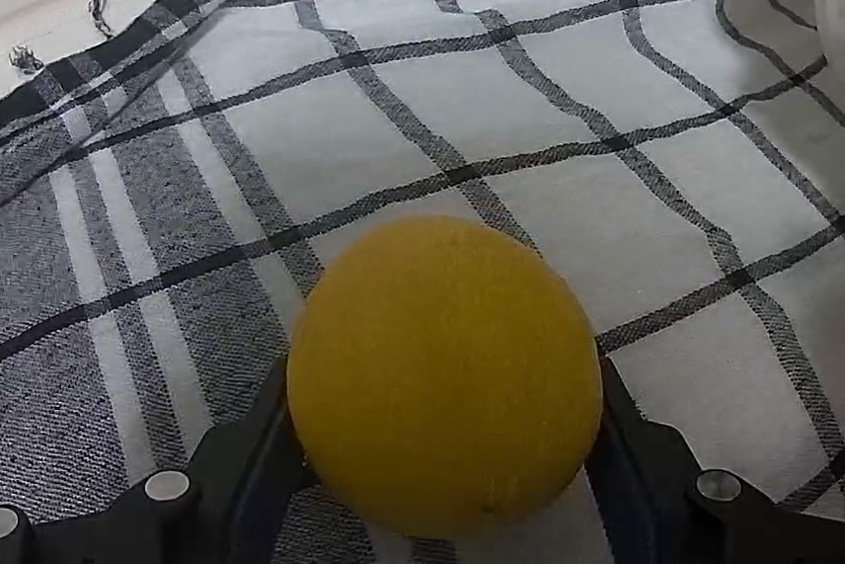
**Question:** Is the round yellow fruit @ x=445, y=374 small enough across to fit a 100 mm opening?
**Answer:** Yes

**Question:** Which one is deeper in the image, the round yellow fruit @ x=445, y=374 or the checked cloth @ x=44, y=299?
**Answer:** The checked cloth is farther.

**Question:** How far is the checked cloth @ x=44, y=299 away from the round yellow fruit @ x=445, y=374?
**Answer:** About 128 mm.

